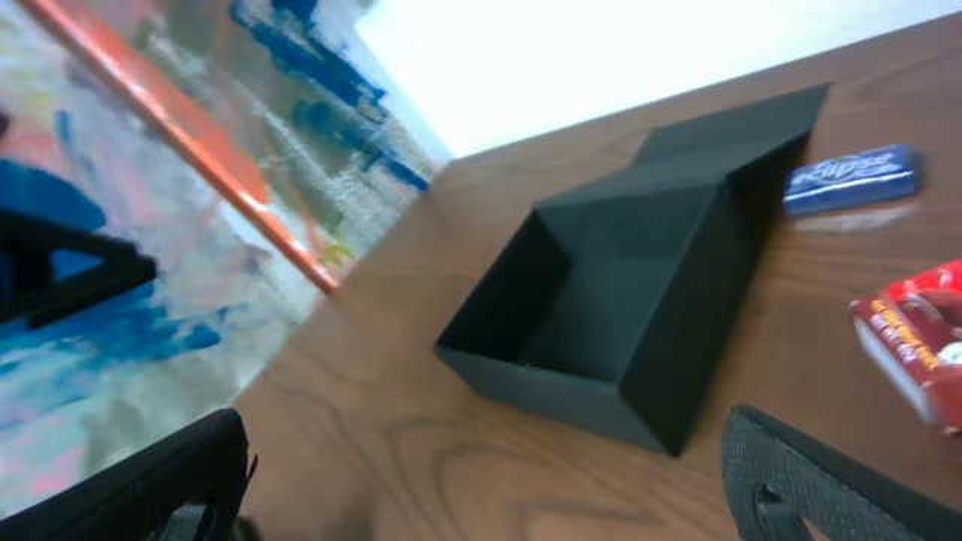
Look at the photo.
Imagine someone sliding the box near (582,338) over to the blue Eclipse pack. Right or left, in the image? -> Right.
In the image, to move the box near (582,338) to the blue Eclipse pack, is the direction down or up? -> Up.
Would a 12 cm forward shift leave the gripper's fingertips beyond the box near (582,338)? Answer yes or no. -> No.
